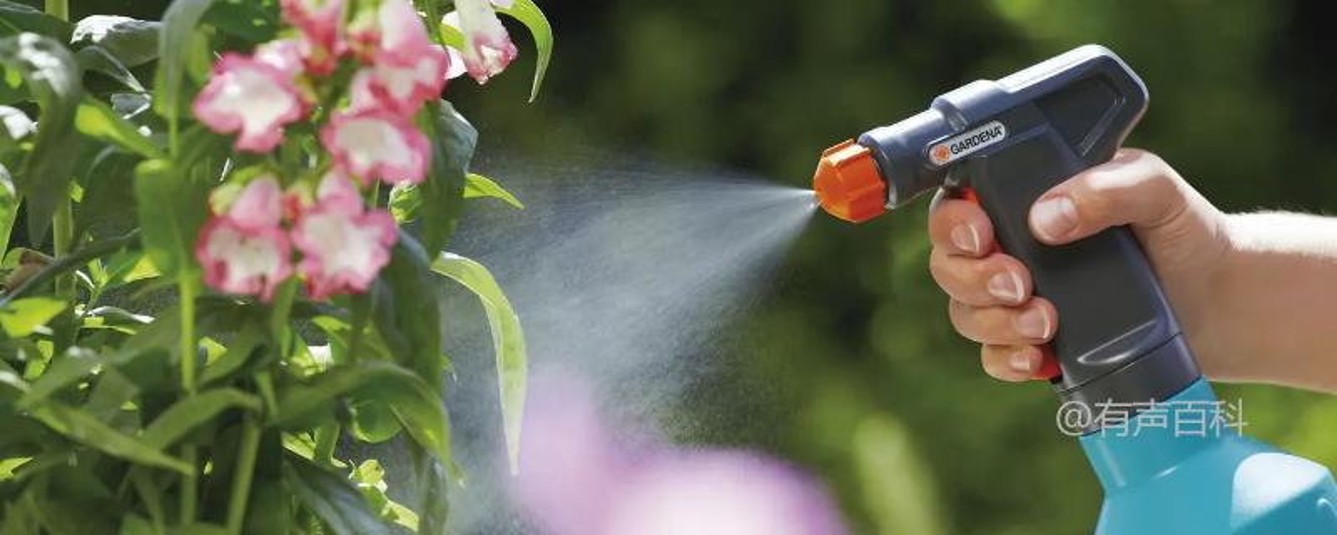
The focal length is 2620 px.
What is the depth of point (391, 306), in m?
0.87
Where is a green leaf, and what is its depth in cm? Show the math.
Position in the image: (500, 340)
Edge pixels: (470, 259), (517, 468)
Size in pixels = √((517 − 470)² + (468 − 259)²) = 214 px
Physical size ≈ 7.8 cm
Distance = focal length × physical size ÷ size in pixels = 2620 × 7.8 ÷ 214 = 95.5 cm
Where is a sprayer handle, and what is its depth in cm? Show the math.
Position in the image: (1083, 278)
Edge pixels: (1003, 147), (1157, 398)
Size in pixels = √((1157 − 1003)² + (398 − 147)²) = 294 px
Physical size ≈ 12.3 cm
Distance = focal length × physical size ÷ size in pixels = 2620 × 12.3 ÷ 294 = 109.6 cm
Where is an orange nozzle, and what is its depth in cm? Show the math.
Position in the image: (849, 183)
Edge pixels: (829, 149), (869, 218)
Size in pixels = √((869 − 829)² + (218 − 149)²) = 80 px
Physical size ≈ 3.2 cm
Distance = focal length × physical size ÷ size in pixels = 2620 × 3.2 ÷ 80 = 104.8 cm
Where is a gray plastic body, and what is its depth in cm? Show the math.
Position in the image: (1023, 169)
Edge pixels: (980, 82), (1160, 397)
Size in pixels = √((1160 − 980)² + (397 − 82)²) = 363 px
Physical size ≈ 15.2 cm
Distance = focal length × physical size ÷ size in pixels = 2620 × 15.2 ÷ 363 = 109.7 cm
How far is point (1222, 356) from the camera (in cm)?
126.7
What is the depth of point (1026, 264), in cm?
111.5
